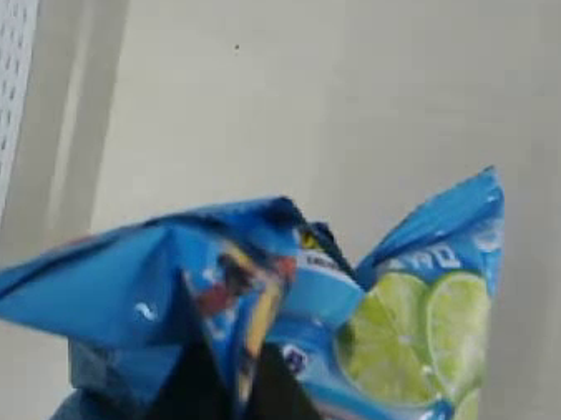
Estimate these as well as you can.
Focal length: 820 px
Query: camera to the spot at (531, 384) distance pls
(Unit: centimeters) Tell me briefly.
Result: That's 26.1 centimeters.
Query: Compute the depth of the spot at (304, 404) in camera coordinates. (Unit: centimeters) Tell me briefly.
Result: It's roughly 9.7 centimeters from the lens.
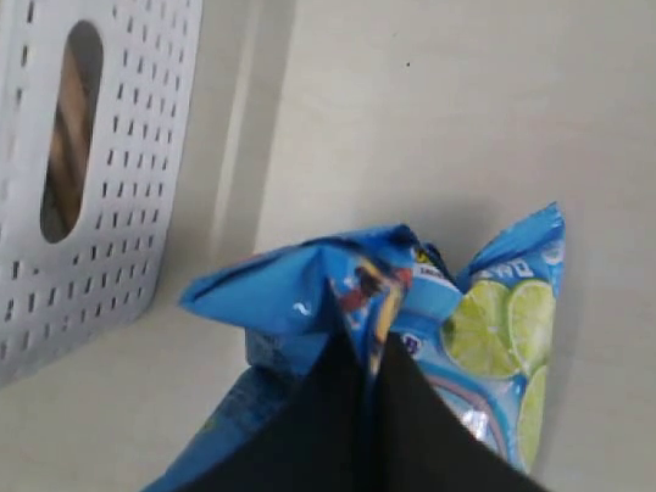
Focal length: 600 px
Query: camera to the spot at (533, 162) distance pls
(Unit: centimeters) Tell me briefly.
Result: That's 17.9 centimeters.
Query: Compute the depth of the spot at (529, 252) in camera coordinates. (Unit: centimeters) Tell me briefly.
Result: It's roughly 15.1 centimeters from the lens.
